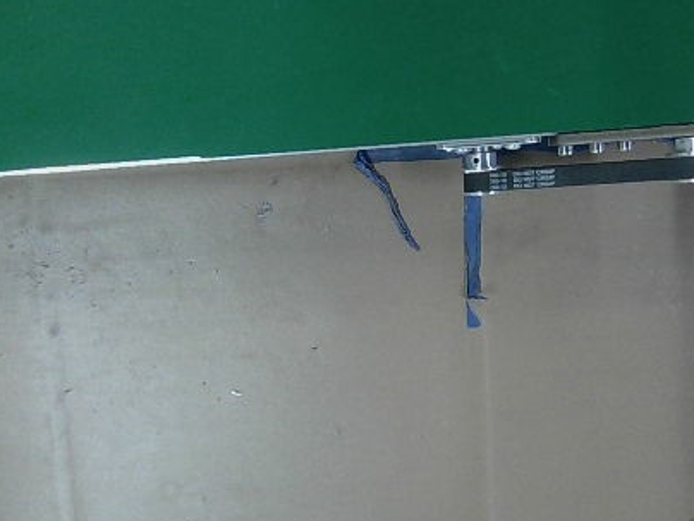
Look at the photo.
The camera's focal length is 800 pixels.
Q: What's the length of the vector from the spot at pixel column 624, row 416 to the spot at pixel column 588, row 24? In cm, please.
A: 22 centimeters
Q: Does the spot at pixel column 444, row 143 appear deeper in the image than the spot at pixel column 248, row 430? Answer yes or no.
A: no
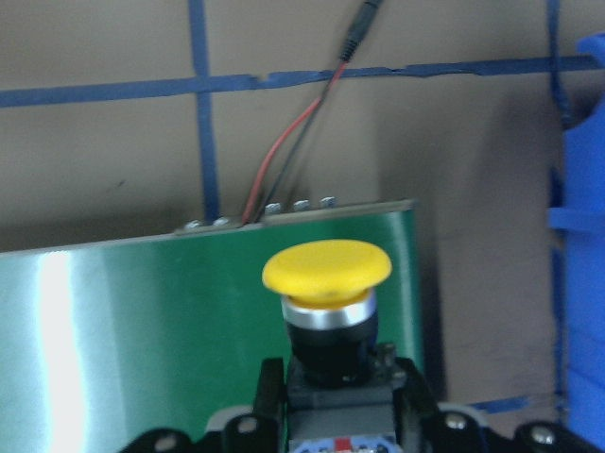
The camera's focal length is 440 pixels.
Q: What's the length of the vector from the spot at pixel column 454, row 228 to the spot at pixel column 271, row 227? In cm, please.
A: 15 centimeters
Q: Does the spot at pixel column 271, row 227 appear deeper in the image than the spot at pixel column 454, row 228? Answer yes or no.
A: no
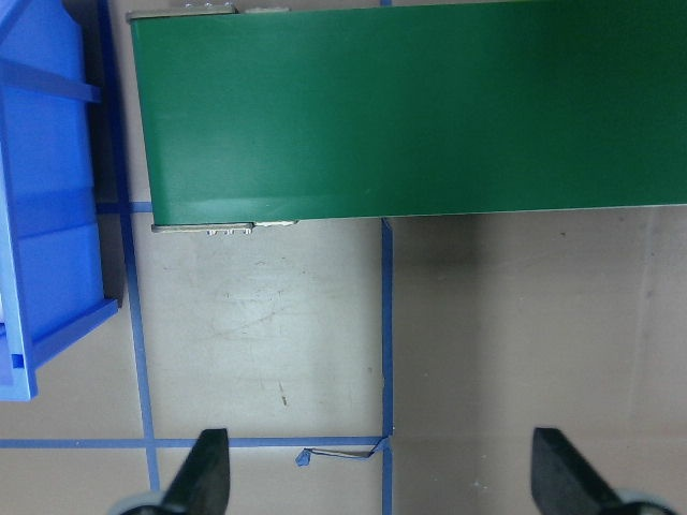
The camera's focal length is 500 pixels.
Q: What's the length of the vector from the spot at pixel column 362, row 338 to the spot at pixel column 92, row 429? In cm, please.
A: 29 centimeters
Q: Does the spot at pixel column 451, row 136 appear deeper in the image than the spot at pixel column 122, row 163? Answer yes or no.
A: no
